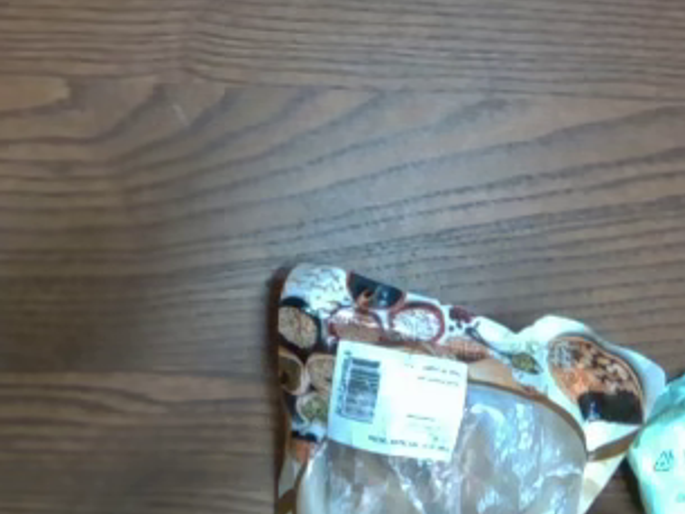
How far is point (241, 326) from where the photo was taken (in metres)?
0.307

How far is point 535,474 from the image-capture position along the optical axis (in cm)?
27.1

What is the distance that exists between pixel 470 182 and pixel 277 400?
0.126 metres

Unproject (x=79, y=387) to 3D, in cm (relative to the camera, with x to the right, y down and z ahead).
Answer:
(-11.0, 5.4, 29.6)

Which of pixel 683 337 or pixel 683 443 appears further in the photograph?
pixel 683 337

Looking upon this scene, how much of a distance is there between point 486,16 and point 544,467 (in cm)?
19.2

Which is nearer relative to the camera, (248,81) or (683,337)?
(248,81)

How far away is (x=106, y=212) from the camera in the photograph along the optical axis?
301 millimetres

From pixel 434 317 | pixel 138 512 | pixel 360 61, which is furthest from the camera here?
pixel 360 61

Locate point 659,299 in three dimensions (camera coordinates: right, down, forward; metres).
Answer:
(0.142, 0.020, 0.336)

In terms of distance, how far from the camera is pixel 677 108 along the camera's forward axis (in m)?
0.340

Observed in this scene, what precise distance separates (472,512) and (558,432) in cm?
4.4

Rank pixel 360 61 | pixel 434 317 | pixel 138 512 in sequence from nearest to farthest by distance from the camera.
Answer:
pixel 434 317
pixel 138 512
pixel 360 61

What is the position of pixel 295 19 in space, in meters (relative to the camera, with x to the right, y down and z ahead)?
(-0.021, -0.100, 0.316)

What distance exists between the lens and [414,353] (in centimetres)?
27.1

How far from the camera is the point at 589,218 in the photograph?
1.090ft

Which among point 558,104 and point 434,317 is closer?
point 434,317

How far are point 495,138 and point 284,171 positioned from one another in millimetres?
93

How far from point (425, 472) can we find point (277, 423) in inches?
2.76

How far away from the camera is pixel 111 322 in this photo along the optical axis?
11.77 inches

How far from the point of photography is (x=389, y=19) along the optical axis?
32.2 cm

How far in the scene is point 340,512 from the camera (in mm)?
280

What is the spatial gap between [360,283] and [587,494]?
0.120 meters
